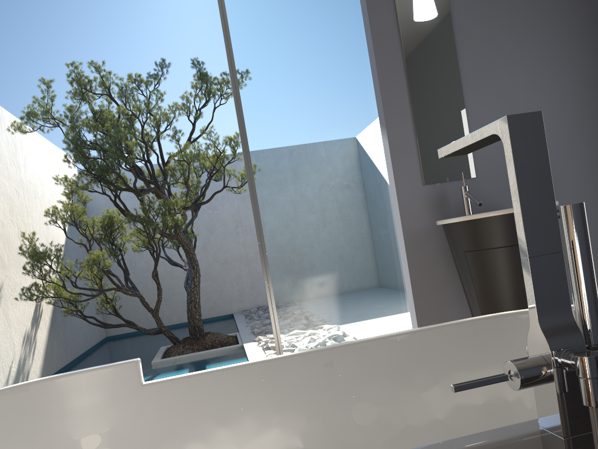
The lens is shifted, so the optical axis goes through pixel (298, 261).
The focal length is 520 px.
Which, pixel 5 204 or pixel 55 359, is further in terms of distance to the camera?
pixel 55 359

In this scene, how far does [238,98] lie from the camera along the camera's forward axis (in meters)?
3.19

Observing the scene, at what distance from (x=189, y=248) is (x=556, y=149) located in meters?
4.04

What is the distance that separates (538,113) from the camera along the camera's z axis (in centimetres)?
70

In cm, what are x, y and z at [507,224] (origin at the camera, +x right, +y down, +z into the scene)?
(106, -19, 263)

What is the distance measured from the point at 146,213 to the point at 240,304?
12.4 feet

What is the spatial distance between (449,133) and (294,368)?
2288 mm

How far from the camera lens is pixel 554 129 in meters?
3.42

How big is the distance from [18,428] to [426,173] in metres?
2.64

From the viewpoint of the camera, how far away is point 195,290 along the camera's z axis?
19.6ft

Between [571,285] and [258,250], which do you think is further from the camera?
[258,250]

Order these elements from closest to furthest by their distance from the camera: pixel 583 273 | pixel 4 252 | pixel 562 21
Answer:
1. pixel 583 273
2. pixel 562 21
3. pixel 4 252

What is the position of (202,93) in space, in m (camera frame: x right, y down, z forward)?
(-1.02, -1.77, 5.43)

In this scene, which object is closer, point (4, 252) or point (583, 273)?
point (583, 273)

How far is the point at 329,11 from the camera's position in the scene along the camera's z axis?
3.29 m

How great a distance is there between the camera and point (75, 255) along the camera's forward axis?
7.62 metres

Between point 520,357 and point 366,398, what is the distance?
0.51 meters

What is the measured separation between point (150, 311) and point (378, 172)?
3.59m

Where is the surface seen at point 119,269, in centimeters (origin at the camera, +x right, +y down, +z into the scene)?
(-303, 13, 871)

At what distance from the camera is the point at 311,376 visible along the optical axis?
156cm

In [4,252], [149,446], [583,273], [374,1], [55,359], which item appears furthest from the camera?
[55,359]

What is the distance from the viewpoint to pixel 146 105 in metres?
5.18

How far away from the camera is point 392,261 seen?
3.36 m
